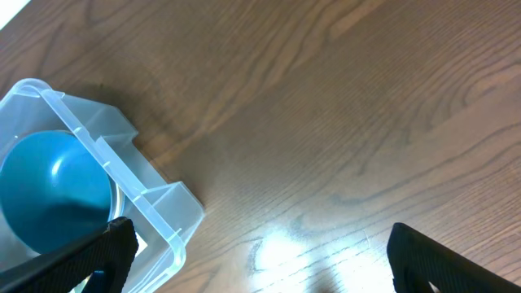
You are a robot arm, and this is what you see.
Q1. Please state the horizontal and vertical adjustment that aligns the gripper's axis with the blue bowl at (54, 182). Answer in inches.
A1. Shift 12.5 in left and 5.9 in down.

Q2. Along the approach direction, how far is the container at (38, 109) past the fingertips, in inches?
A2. I'd say 9.5 in.

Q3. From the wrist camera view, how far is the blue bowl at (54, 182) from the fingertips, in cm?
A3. I estimate 44.2 cm.

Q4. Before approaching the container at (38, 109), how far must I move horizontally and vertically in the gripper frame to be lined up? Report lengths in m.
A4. Go 0.276 m left and 0.023 m down.

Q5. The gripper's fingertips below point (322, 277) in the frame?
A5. No.

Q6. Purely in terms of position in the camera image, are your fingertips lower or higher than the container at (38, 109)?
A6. The fingertips are lower in the camera image.

